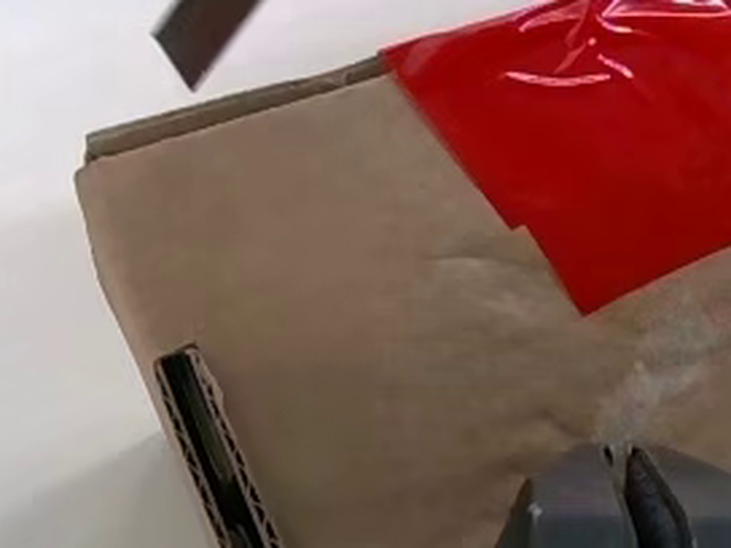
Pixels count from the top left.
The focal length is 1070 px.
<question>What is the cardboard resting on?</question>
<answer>The cardboard is resting on a white surface.</answer>
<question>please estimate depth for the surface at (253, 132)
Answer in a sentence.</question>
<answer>It's roughly 5.2 in from the lens.</answer>
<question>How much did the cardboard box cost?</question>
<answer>The photo can't tell how much the cardboard box cost.</answer>
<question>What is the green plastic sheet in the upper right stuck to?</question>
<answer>The plastic in the upper right is red, not green, and it lies on the brown cardboard.</answer>
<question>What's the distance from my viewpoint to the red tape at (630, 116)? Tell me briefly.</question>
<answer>Estimated at 5.1 in.</answer>
